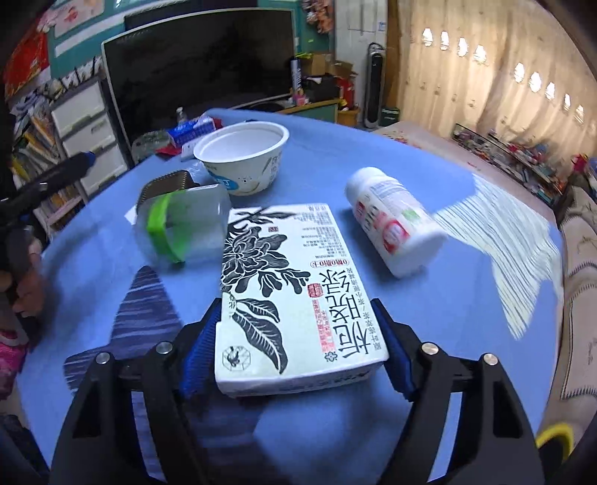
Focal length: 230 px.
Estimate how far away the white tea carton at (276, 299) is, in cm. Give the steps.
Real span ≈ 6.9 cm
Endpoints: (222, 303), (367, 294)
Span in pixels = √((367 − 222)² + (303 − 294)²) = 145 px
Distance from the camera = focal length × real span ÷ span in pixels = 230 × 6.9 ÷ 145 = 10.9 cm
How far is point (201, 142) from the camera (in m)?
0.209
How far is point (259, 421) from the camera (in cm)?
10.0
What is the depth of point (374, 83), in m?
1.760
